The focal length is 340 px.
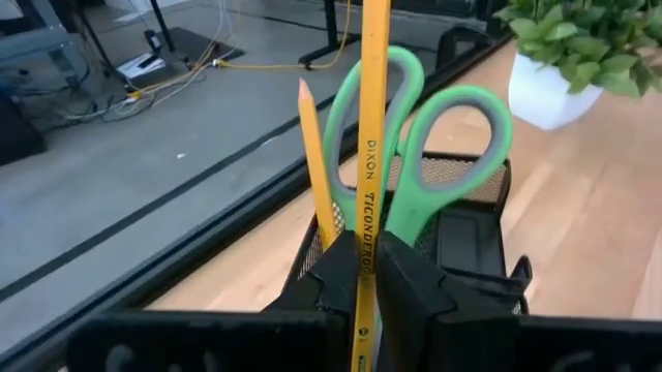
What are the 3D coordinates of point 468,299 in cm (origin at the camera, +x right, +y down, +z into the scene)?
(2.6, 2.1, 6.4)

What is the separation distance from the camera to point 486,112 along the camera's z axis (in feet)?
0.44

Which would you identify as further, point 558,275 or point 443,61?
point 443,61

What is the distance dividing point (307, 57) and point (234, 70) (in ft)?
2.14

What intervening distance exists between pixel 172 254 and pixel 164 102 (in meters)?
2.67

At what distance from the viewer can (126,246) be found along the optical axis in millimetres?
1476

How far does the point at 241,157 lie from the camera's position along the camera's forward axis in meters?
1.92

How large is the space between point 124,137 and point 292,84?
122.3 cm

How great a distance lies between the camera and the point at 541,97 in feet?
1.11

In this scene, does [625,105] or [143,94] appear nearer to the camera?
[625,105]

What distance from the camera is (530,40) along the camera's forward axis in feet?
0.93

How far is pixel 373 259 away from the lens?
10.2 centimetres

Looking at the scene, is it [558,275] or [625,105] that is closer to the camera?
[558,275]

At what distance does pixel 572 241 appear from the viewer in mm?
247

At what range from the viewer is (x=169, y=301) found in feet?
0.77

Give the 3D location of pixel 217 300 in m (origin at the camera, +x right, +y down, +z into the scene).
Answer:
(-0.081, 0.077, 0.233)

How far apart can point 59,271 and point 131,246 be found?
28.8cm

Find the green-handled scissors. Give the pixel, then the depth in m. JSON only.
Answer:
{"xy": [440, 134], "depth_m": 0.364}

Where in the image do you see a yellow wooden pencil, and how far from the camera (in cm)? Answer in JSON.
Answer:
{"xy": [369, 124], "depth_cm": 9.0}
